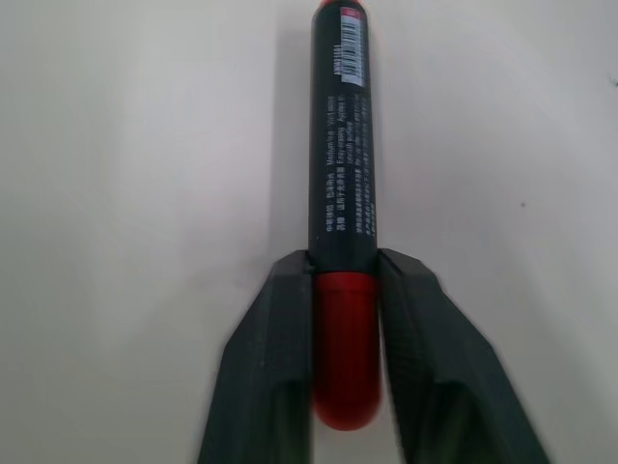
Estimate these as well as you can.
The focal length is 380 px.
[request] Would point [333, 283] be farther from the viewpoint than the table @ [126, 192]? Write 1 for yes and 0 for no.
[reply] 0
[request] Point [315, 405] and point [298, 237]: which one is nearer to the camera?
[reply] Point [315, 405]
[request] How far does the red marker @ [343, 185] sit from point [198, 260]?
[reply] 43 mm
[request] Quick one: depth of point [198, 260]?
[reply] 103 mm
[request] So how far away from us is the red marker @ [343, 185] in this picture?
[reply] 93 mm
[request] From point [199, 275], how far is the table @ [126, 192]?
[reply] 33 mm
